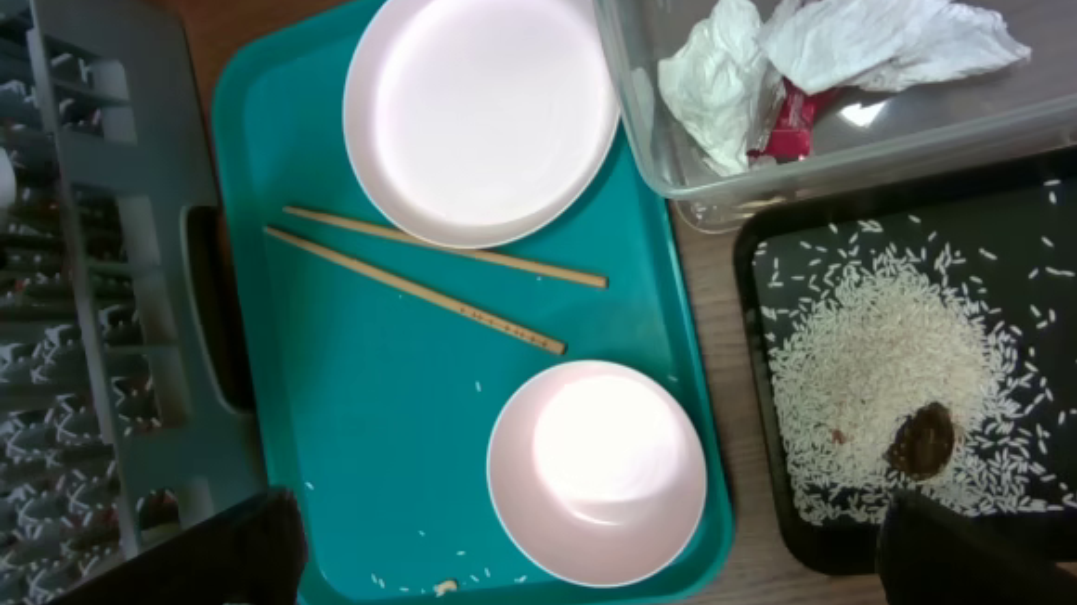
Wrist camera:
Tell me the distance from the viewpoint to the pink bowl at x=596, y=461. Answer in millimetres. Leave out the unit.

356

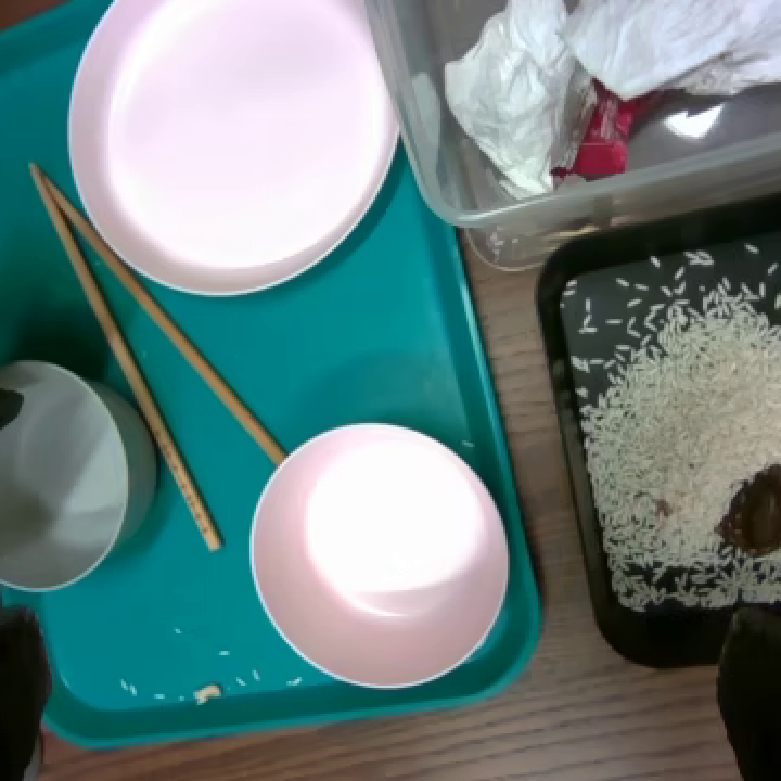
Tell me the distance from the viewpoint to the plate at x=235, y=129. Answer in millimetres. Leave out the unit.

375

